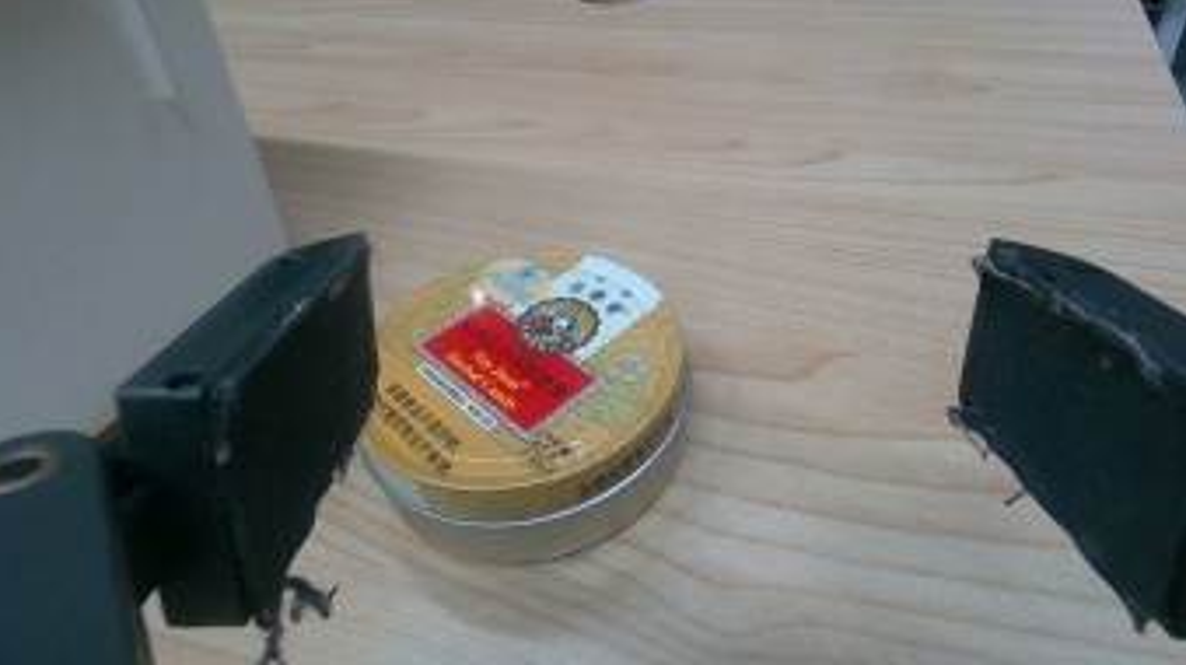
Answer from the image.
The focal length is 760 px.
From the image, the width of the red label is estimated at 0.6 inches.
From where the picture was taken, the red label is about 6.1 inches away.
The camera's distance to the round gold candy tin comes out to 5.5 inches.
